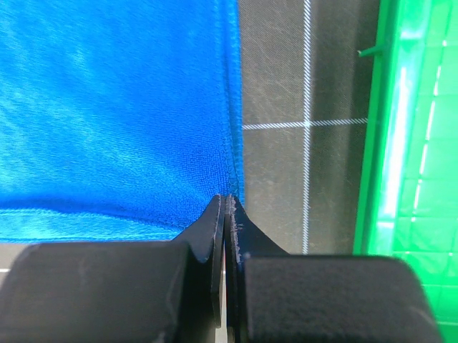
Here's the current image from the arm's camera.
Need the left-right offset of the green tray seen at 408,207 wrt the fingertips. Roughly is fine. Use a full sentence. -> The horizontal offset in the image from the tool tip to the green tray seen at 408,207 is 5 in right.
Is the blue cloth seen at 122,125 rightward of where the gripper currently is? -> nope
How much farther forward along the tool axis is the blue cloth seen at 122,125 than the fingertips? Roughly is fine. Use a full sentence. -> To be level with the blue cloth seen at 122,125, the gripper must still advance 2 in.
